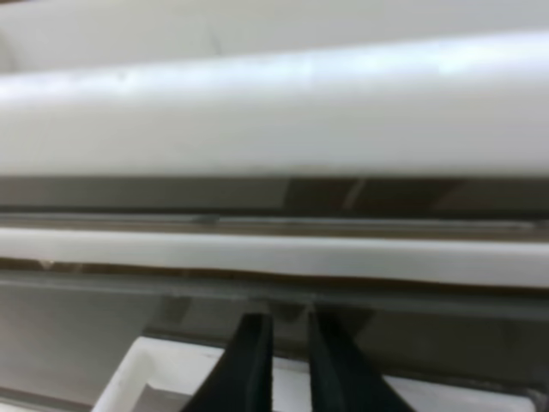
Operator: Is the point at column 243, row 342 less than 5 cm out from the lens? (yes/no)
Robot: no
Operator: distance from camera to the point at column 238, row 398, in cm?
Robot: It's roughly 8.2 cm from the lens.
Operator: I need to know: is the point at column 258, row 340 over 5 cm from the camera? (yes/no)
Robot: yes
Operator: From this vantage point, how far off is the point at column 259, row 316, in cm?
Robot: 11.3 cm or so.
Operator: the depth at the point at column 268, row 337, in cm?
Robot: It's roughly 10.4 cm from the lens.
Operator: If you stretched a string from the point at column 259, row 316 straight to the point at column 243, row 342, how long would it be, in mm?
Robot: Somewhere around 13 mm.
